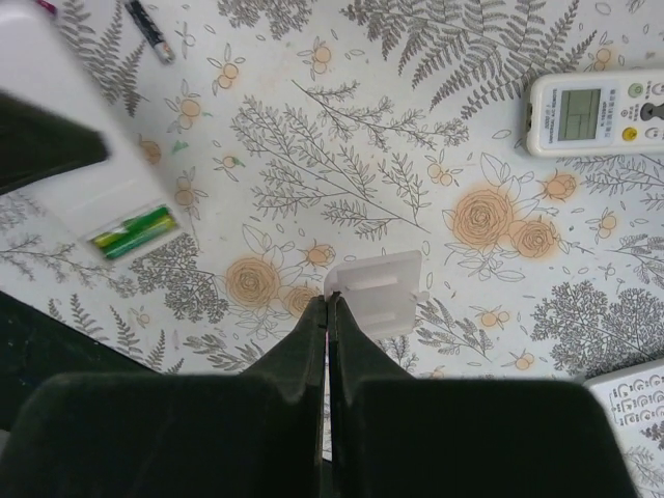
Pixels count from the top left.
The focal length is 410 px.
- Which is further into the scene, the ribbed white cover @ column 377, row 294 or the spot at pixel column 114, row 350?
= spot at pixel column 114, row 350
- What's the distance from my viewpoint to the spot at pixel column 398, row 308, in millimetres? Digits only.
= 155
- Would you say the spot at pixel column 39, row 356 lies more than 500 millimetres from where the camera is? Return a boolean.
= false
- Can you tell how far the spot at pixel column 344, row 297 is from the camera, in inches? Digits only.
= 5.7
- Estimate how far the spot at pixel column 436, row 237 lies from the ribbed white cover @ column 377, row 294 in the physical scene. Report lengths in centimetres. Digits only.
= 15.6
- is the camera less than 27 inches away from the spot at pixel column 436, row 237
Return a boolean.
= true
